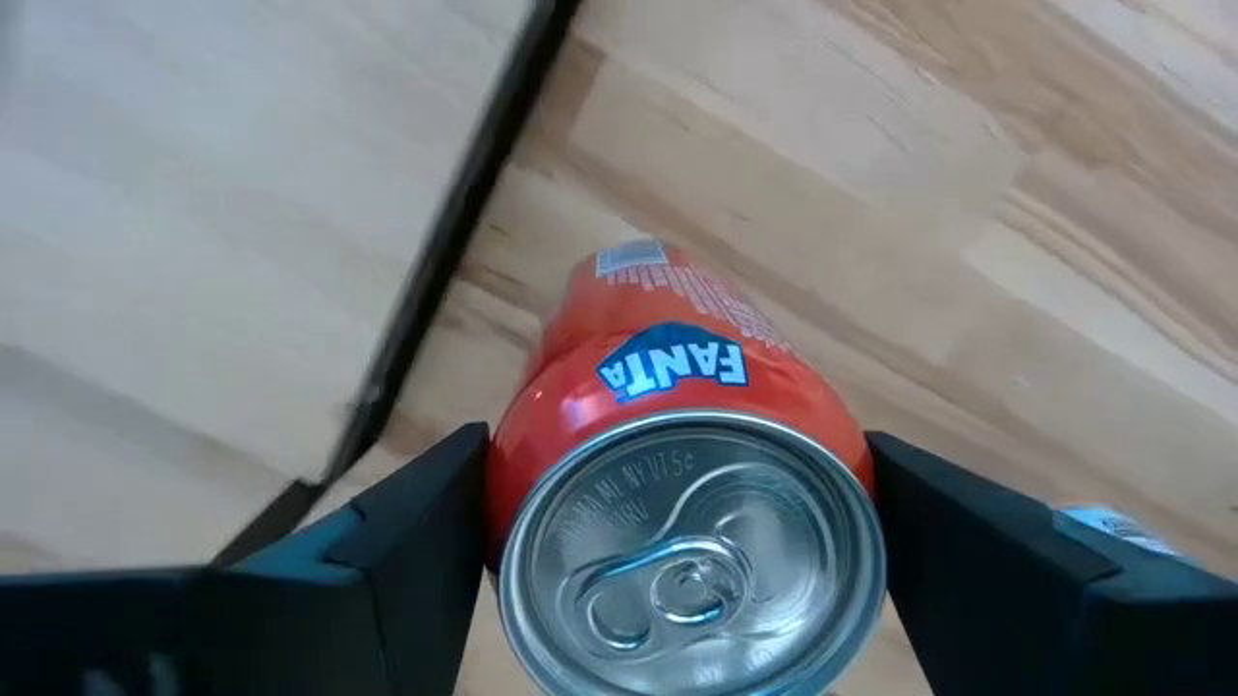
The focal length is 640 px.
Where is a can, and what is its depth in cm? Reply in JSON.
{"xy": [685, 553], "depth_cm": 8.6}
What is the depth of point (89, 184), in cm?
17.0
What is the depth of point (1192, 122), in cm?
20.0
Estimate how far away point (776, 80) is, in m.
0.200
